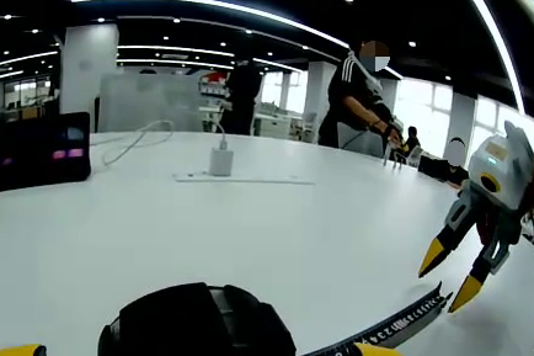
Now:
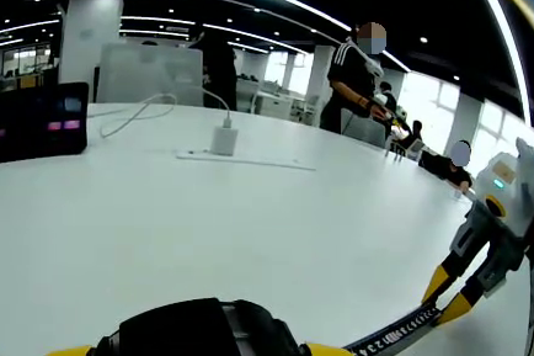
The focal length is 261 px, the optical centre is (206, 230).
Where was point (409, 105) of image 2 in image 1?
[403, 112]
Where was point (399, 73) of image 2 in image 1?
[392, 81]
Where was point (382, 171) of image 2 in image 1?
[381, 179]
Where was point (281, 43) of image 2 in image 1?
[275, 63]
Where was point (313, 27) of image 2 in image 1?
[304, 44]
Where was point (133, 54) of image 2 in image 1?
[131, 83]
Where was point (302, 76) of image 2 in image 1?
[297, 95]
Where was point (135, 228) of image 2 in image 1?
[139, 245]
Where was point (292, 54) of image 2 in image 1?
[287, 74]
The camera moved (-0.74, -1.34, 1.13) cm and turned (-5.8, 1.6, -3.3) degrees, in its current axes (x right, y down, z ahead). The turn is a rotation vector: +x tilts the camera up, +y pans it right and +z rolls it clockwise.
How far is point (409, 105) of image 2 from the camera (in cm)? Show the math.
Match in image 1: (403, 112)
Lens distortion: too large to triangulate
Depth ≈ 399.2 cm
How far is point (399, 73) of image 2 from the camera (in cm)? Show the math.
Match in image 1: (392, 81)
Lens distortion: too large to triangulate
Depth ≈ 396.7 cm
